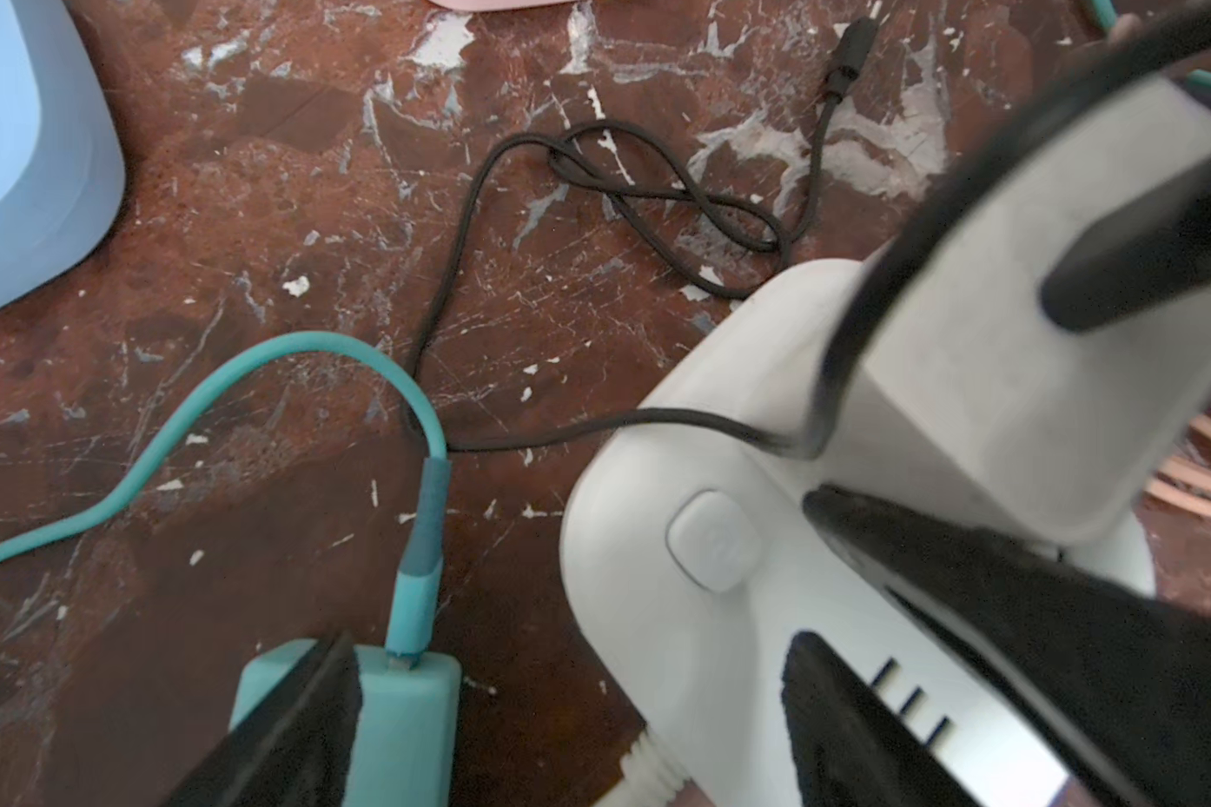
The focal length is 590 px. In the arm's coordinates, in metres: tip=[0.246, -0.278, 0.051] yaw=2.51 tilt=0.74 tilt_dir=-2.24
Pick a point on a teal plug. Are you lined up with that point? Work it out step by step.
Teal plug: pixel (403, 738)
Where the gripper would land if lowered straight down: (558, 623)
Gap right in the image ≈ -0.030 m
Gap up in the image ≈ -0.015 m
Image right, in the arm's axes = (cos(yaw), sin(yaw)) = (cos(2.51), sin(2.51)) = (-0.807, 0.590)
Image up, in the arm's axes = (-sin(yaw), cos(yaw)) = (-0.590, -0.807)
Move = gap right × image right + gap up × image up = -0.030 × (-0.807, 0.590) + (-0.015) × (-0.590, -0.807) = (0.033, -0.006) m
Goal = tip + move = (0.246, -0.278) + (0.033, -0.006) = (0.279, -0.284) m
Length of the move = √(0.033² + (-0.006)²) = 0.034 m
Lined up (within 0.02 m)? 0.034 ≥ 0.02, so no
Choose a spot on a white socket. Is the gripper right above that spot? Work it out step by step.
White socket: pixel (688, 630)
Where the gripper would land if lowered straight down: (558, 623)
Gap right in the image ≈ 0.023 m
Gap up in the image ≈ 0.003 m
Image right, in the arm's axes = (cos(yaw), sin(yaw)) = (cos(2.51), sin(2.51)) = (-0.807, 0.590)
Image up, in the arm's axes = (-sin(yaw), cos(yaw)) = (-0.590, -0.807)
Move = gap right × image right + gap up × image up = 0.023 × (-0.807, 0.590) + 0.003 × (-0.590, -0.807) = (-0.020, 0.011) m
Goal = tip + move = (0.246, -0.278) + (-0.020, 0.011) = (0.226, -0.267) m
Length of the move = √((-0.020)² + 0.011²) = 0.023 m
Lined up (within 0.02 m)? 0.023 ≥ 0.02, so no
